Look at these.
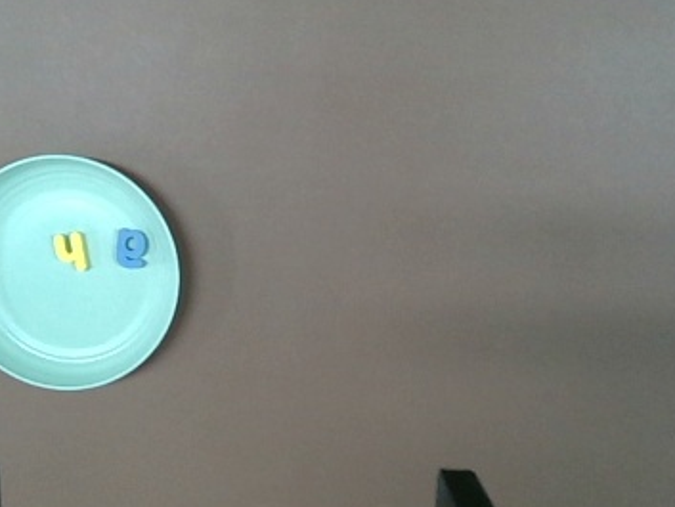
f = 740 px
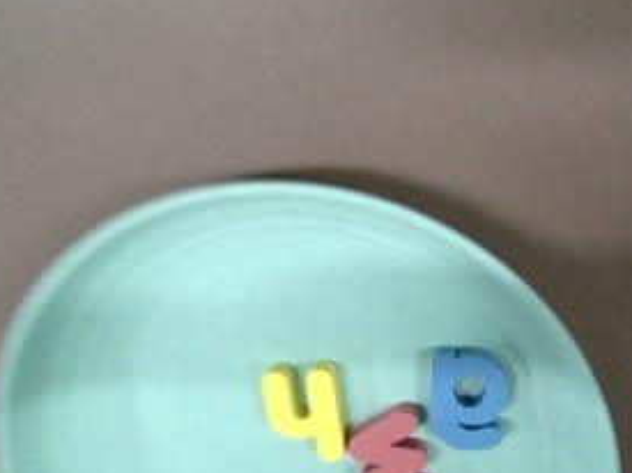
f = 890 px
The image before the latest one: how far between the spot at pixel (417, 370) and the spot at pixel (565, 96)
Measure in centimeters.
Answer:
The spot at pixel (417, 370) and the spot at pixel (565, 96) sit about 25.7cm from each other.
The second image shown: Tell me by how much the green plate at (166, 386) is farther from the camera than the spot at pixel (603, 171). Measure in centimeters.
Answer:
Along the depth axis, the green plate at (166, 386) lies beyond the spot at pixel (603, 171) by 4.8cm.
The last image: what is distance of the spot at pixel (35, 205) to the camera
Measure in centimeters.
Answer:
Measured from the camera, the spot at pixel (35, 205) is 29.5cm away.
